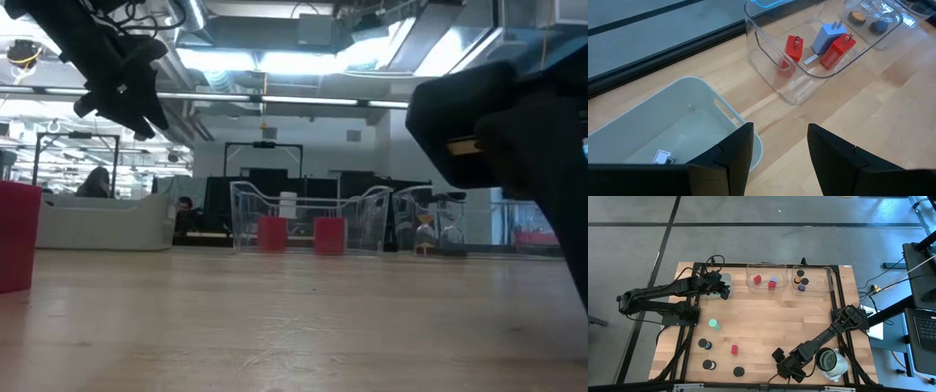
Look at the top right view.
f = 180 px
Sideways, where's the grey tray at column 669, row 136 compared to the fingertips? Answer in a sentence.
Compared with the fingertips, the grey tray at column 669, row 136 sits off to the side by 0.149 metres to the left.
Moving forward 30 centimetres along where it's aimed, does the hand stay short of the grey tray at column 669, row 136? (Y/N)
N
